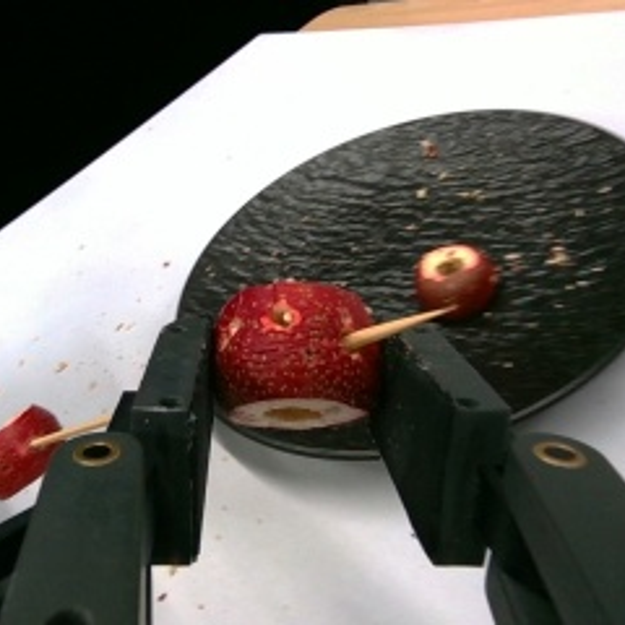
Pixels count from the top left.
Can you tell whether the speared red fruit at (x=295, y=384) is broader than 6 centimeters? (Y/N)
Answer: N
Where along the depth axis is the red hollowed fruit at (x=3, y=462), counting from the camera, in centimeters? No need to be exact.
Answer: roughly 17 centimeters
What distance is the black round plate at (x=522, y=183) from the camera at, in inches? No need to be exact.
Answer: roughly 10 inches
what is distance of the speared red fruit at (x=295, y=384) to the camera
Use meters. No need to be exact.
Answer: roughly 0.09 meters
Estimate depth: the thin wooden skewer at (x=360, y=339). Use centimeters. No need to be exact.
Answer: roughly 9 centimeters
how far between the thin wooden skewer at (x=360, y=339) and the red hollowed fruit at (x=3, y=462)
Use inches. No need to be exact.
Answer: roughly 5 inches
